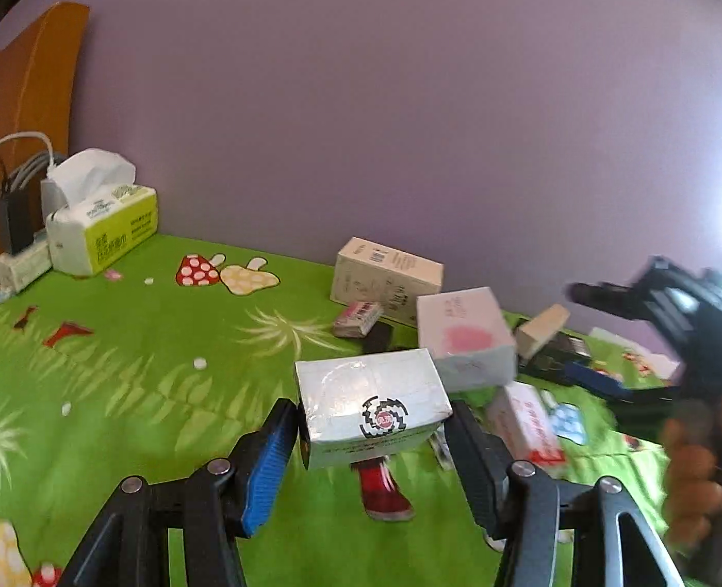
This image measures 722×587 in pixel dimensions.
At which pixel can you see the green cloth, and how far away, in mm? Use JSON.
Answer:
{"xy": [116, 377], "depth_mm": 166}

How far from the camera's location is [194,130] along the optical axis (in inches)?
11.70

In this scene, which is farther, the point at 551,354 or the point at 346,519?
the point at 551,354

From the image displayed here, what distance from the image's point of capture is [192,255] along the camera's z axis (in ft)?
1.056

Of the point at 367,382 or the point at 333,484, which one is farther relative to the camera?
the point at 333,484

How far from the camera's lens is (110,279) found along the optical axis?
0.253m

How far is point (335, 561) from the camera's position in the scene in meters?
0.110

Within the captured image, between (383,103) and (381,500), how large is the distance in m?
0.330

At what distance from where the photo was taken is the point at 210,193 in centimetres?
33.4

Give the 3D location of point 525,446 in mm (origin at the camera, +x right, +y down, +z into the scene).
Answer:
(97, 89, 154)

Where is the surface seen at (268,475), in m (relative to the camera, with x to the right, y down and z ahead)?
(-0.026, 0.051, 0.076)

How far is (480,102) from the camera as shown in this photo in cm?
26.5

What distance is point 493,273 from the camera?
351mm

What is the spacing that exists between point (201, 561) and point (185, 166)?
0.389m

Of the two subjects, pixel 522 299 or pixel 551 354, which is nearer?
pixel 551 354

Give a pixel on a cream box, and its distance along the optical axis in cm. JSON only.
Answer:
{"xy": [386, 279], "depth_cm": 28.4}

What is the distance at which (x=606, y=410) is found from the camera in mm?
236

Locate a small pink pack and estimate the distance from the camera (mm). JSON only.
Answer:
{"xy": [356, 318], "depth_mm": 265}

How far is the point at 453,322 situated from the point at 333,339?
0.096 metres

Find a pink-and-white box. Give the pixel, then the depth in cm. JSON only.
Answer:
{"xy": [465, 336], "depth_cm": 20.9}

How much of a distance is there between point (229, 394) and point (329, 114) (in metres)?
0.272

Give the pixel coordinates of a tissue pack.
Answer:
(101, 227)
